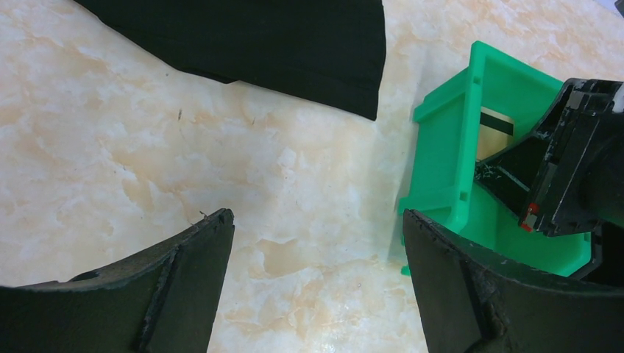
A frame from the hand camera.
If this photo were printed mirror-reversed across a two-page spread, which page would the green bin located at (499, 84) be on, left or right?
left
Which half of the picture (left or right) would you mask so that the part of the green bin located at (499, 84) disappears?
right
